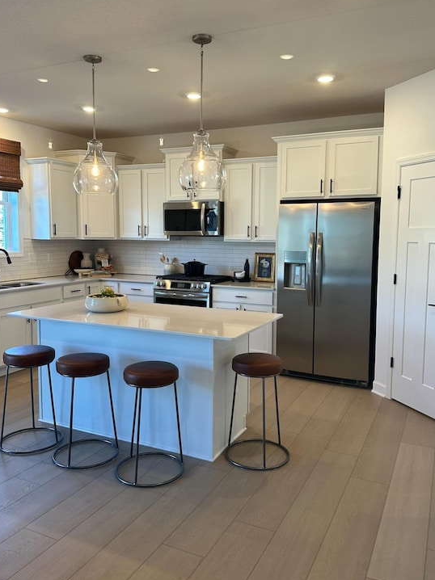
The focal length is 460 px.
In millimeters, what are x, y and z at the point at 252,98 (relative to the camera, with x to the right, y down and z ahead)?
(342, -1858, 4435)

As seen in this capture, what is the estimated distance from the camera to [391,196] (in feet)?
13.4

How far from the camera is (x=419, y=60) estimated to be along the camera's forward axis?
3.38m

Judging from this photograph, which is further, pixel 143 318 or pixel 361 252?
pixel 361 252

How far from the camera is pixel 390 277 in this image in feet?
13.6

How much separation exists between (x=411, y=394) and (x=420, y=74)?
267 cm

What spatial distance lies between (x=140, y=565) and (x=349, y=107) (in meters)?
4.42

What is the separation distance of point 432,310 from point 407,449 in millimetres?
1124

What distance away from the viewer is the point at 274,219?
5.20 meters

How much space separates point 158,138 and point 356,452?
4.71 meters

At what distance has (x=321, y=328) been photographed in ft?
15.3

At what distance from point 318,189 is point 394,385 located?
2.02m

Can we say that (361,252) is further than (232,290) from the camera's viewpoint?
No

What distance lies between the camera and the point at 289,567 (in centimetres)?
214

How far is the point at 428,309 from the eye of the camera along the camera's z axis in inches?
148

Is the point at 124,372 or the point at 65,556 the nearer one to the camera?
the point at 65,556

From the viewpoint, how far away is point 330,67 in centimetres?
355

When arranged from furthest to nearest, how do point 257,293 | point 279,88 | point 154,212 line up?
point 154,212
point 257,293
point 279,88

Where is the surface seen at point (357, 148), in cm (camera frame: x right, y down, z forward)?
(135, -137, 441)

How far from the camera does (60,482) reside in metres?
2.86

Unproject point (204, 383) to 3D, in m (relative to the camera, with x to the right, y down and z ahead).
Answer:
(-0.08, 0.61, 3.05)

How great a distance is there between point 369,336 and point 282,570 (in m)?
2.75

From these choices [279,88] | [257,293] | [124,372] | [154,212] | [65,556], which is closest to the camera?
[65,556]
